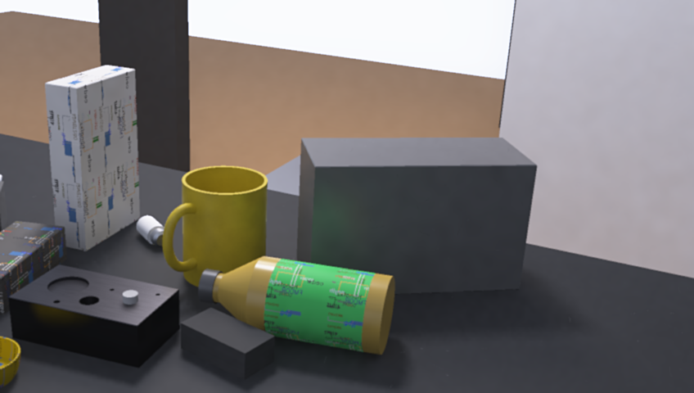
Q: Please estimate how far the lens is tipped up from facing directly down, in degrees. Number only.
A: 69
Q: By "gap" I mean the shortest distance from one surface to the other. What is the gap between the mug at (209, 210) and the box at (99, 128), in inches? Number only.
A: 4
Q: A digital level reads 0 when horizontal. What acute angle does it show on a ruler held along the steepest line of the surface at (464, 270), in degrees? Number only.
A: 90
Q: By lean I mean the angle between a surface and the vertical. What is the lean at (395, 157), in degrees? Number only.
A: 90
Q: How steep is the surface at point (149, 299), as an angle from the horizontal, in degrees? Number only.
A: 0
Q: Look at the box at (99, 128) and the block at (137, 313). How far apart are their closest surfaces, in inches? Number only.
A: 5
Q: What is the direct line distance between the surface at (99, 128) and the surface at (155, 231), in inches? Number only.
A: 5
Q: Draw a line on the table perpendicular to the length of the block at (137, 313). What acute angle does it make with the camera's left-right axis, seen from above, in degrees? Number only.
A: 74
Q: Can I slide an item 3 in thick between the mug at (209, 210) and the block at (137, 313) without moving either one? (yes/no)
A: no
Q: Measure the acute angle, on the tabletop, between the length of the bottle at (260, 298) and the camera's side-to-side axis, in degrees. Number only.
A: 13
